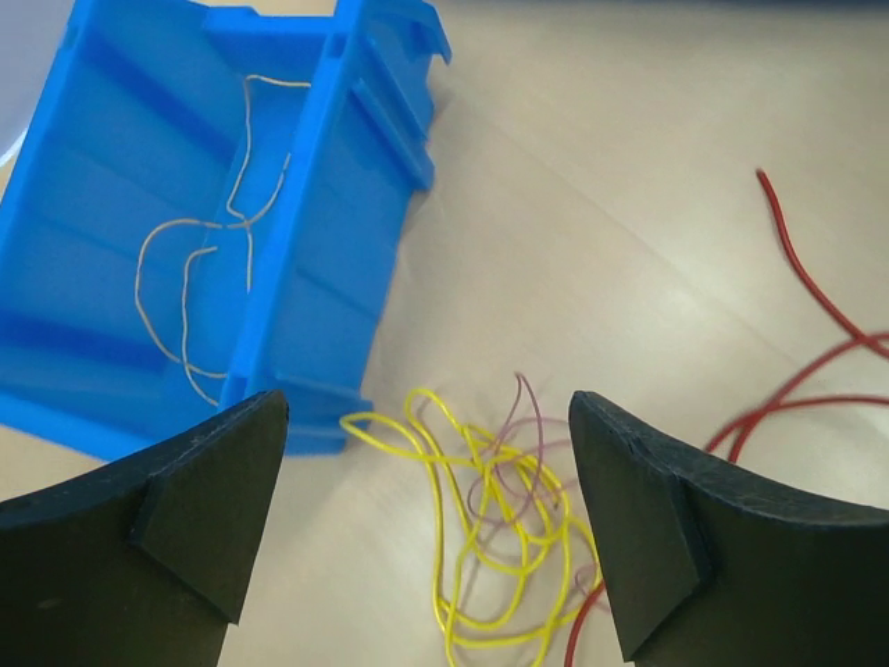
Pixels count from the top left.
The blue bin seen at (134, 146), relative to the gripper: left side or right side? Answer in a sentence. Relative to the gripper, the blue bin seen at (134, 146) is on the left.
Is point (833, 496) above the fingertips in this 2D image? No.
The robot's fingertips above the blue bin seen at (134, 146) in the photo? No.
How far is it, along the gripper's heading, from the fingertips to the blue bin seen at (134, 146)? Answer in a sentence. Along the tool axis, the blue bin seen at (134, 146) sits beyond the tool tip by 0.173 m.
